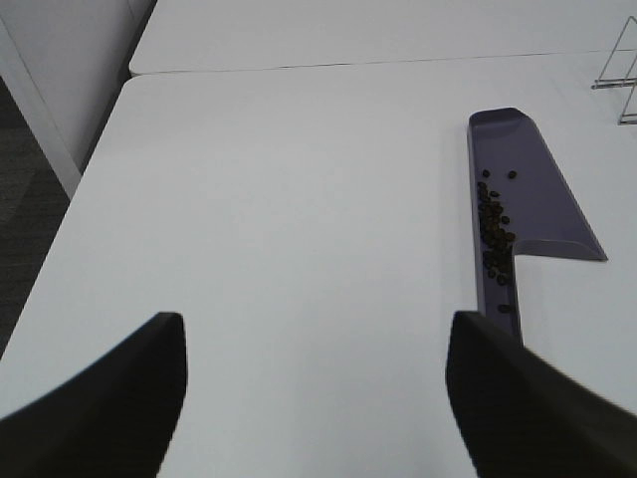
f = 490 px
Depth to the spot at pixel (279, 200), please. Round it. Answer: 51cm
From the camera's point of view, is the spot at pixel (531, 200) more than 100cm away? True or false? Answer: false
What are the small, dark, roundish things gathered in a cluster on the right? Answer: They look like coffee beans.
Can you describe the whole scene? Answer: A mostly bare white table fills the view, with a pale panel along its far side. On the right lies a flat purple-grey piece like a dustpan, with small dark beans on it, and part of a wire rack shows near the top right corner. Two dark, blurry gripper fingers reach in from the bottom.
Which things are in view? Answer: A white table, a purple-grey dustpan-like tray, small dark beans, part of a wire rack, a pale panel and two dark gripper fingers.
